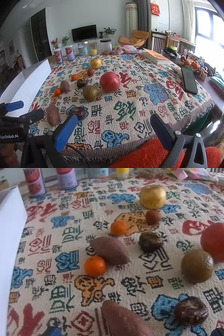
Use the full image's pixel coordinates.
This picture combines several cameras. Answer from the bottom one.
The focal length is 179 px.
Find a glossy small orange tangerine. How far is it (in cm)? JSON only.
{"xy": [94, 266], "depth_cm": 25.9}
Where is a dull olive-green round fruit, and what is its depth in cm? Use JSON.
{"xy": [196, 266], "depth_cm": 23.5}
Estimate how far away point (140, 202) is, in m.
0.41
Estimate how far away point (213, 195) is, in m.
0.48
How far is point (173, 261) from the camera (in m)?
0.29
